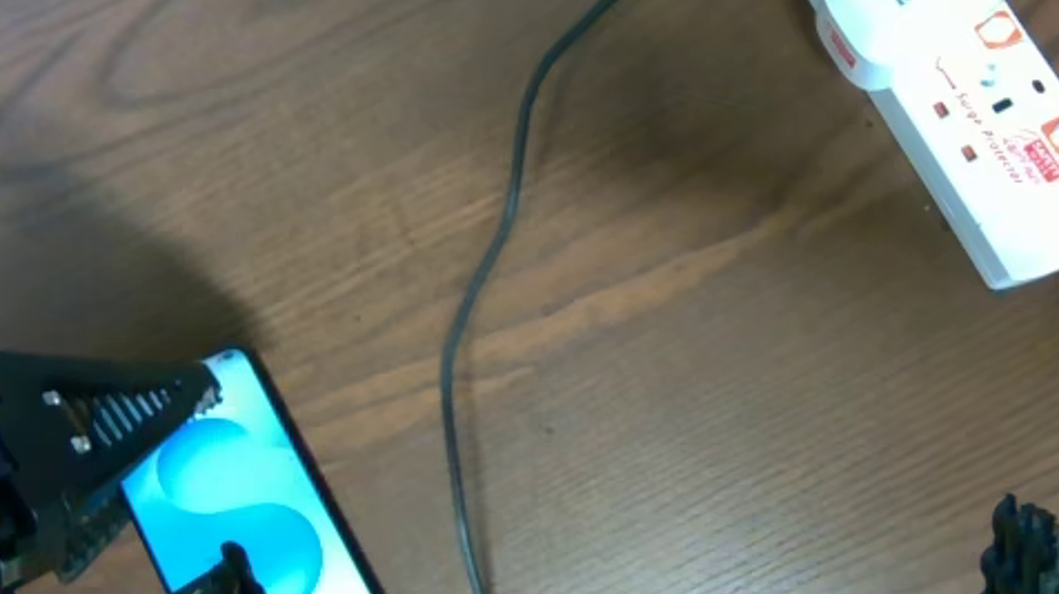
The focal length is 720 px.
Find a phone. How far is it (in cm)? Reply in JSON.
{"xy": [225, 488], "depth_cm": 34.2}
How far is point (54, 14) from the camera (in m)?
0.41
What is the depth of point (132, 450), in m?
0.28
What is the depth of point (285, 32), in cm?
38.4
